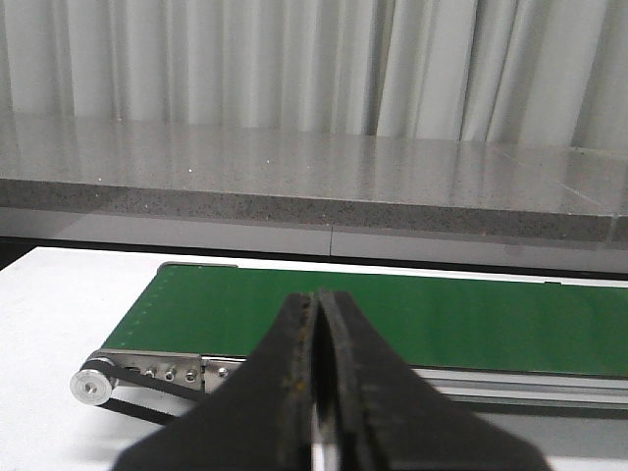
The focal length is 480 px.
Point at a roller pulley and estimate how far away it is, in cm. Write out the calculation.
Position in the image: (91, 385)
Opposite edges: (71, 377), (110, 397)
Apparent size = √((110 − 71)² + (397 − 377)²) = 44 px
Actual size ≈ 2.8 cm
Depth = focal length × actual size ÷ apparent size = 480 × 2.8 ÷ 44 = 30.5 cm
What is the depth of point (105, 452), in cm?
34.2
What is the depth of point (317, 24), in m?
1.03
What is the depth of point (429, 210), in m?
0.64
